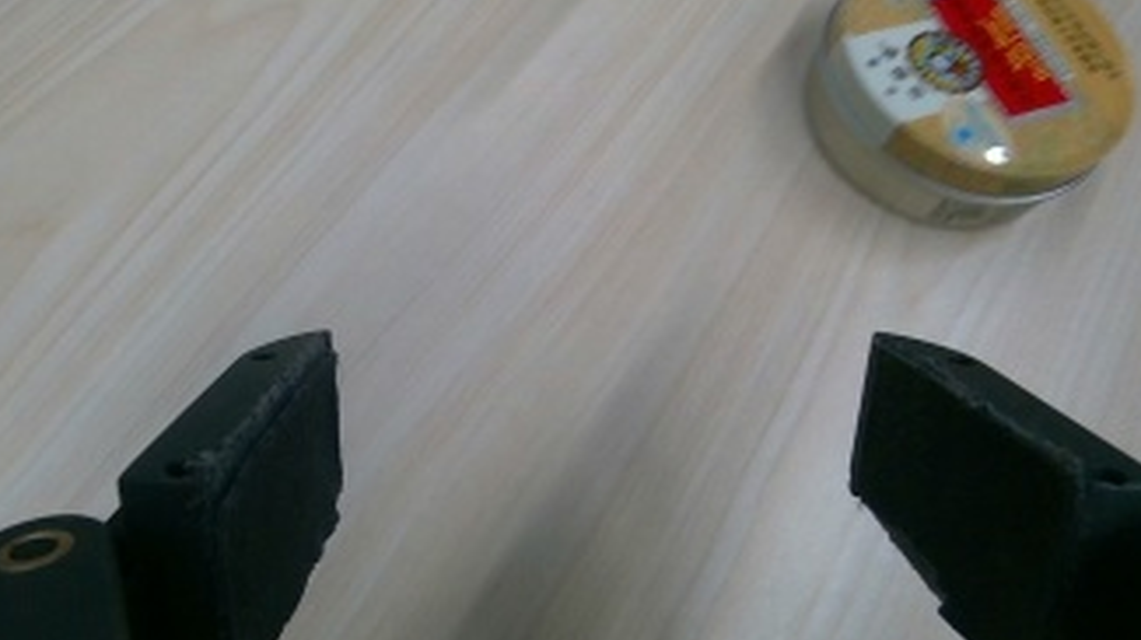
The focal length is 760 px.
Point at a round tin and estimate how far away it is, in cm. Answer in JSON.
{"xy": [971, 85], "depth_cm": 17.1}
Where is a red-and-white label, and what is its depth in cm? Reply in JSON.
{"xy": [978, 19], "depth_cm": 17.9}
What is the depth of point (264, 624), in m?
0.07
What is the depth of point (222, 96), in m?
0.18
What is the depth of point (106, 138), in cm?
17.5
